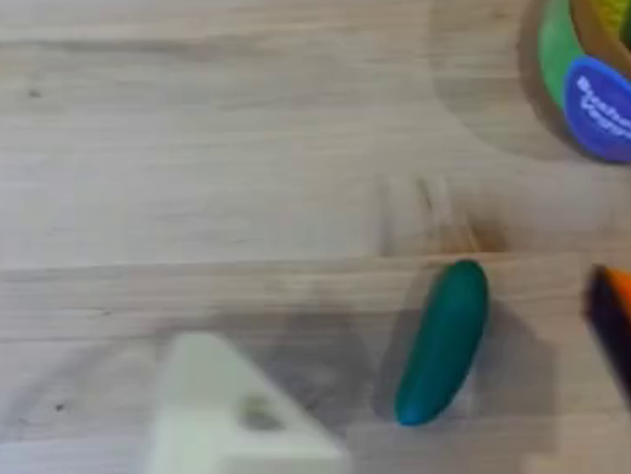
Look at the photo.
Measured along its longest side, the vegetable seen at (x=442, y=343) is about 0.087 metres.
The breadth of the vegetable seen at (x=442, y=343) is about 0.029 metres.
